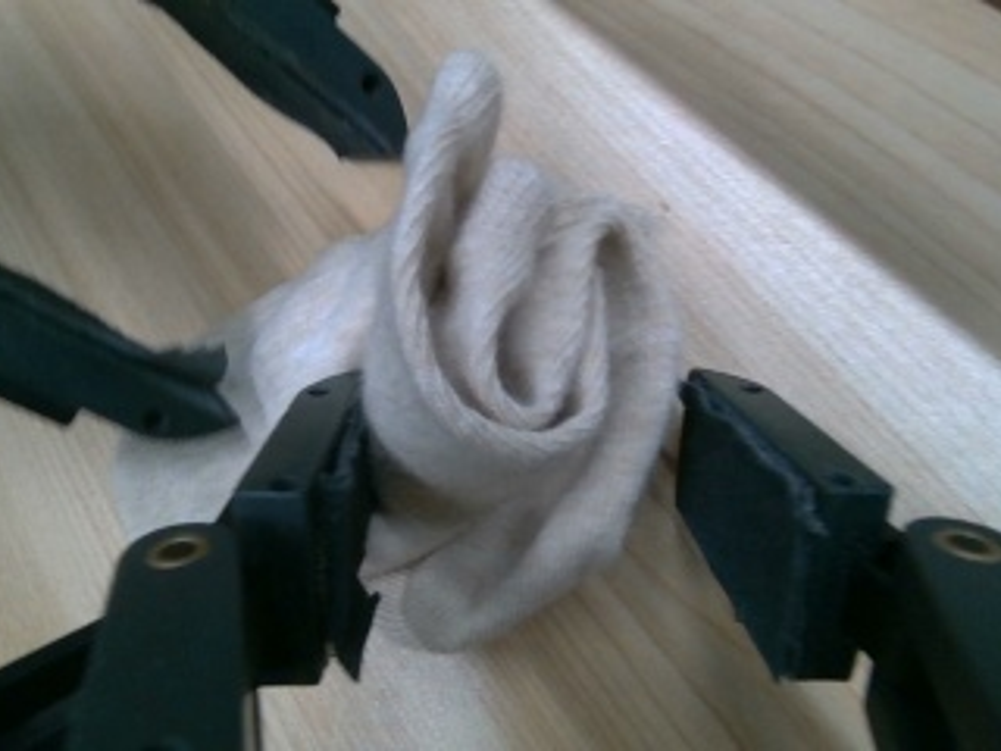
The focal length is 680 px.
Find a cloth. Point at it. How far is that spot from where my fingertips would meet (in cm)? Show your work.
Where the fingertips would meet: pixel (521, 415), depth: about 11.2 cm
Cloth: pixel (495, 308), depth: about 6.8 cm
Ahead = object depth - fingertip depth = 6.8 - 11.2 = -4.4 cm
Right of the fingertips: about -0.6 cm
Down from the fingertips: about -1.3 cm
Distance = sqrt(ahead^2 + right^2 + down^2) = sqrt((-4.4)^2 + (-0.6)^2 + (-1.3)^2) = 4.6 cm
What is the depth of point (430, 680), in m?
0.111
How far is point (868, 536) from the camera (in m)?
0.062
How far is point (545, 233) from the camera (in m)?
0.075
